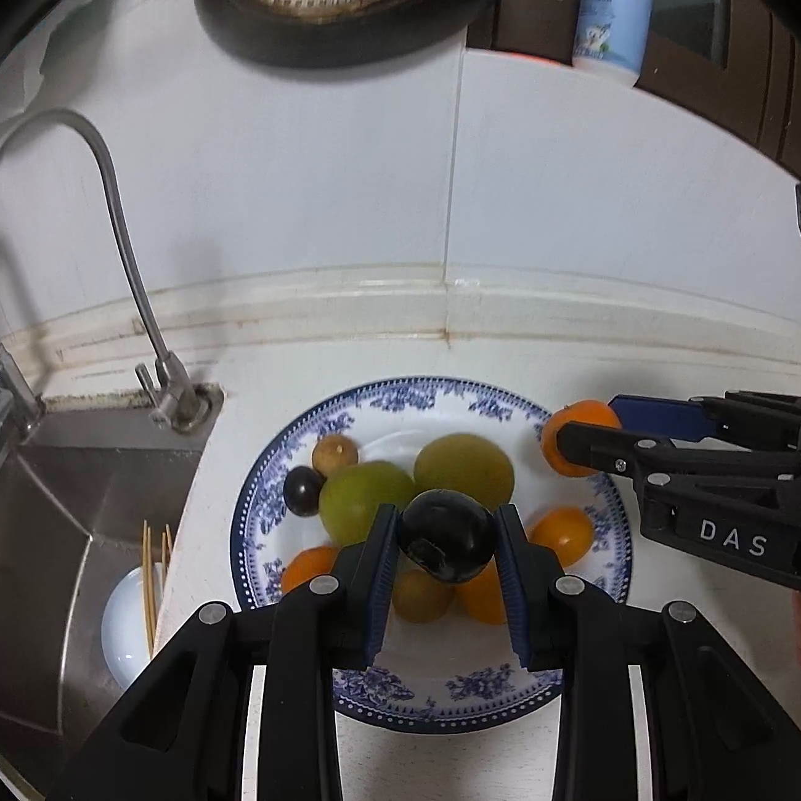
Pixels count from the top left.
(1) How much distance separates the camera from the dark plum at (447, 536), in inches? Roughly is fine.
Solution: Maybe 4in.
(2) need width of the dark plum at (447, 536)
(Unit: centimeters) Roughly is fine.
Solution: It's about 3cm across.
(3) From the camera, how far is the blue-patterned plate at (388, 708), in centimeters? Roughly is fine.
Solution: About 12cm from the camera.
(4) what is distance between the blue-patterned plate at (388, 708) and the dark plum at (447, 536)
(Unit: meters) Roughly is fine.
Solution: About 0.09m, straight-line.
